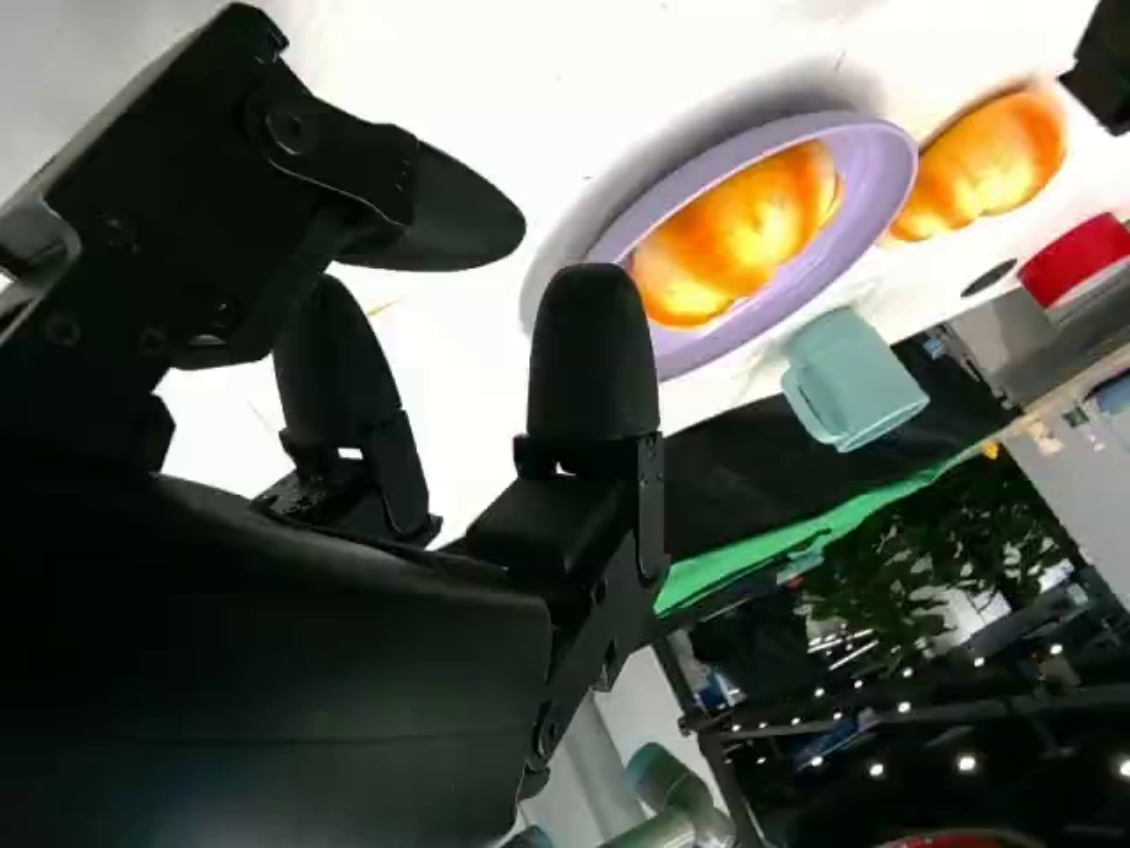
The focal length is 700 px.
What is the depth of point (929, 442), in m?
1.073
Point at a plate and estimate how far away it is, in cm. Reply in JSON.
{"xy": [874, 196], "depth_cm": 34.4}
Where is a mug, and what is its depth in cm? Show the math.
Position in the image: (851, 378)
Opposite edges: (799, 418), (889, 347)
Apparent size = √((889 - 799)² + (418 - 347)²) = 115 px
Real size ≈ 8.6 cm
Depth = focal length · real size / apparent size = 700 · 8.6 / 115 = 52.3 cm
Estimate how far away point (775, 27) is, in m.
0.231
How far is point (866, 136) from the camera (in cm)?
29.4
